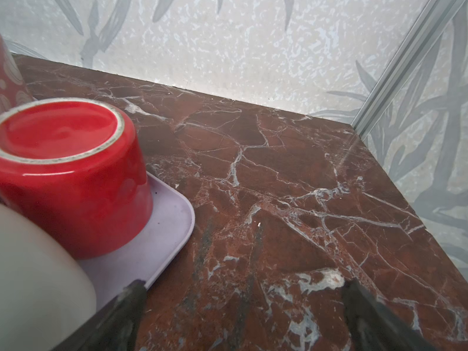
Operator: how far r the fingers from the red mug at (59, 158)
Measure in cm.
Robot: 11.8 cm from the fingertips.
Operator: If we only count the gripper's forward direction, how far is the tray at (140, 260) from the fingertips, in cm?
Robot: The tray at (140, 260) is 5.8 cm ahead.
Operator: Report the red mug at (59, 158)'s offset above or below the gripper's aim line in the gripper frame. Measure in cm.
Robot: Move the gripper 4.6 cm up.
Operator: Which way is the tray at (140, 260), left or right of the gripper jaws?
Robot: left
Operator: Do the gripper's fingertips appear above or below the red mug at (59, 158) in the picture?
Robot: In the picture, the gripper's fingertips are below the red mug at (59, 158).
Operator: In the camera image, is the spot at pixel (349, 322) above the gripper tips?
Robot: No.
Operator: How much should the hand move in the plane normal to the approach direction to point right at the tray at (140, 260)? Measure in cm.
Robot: The gripper should go 8.3 cm left and 4.6 cm down.
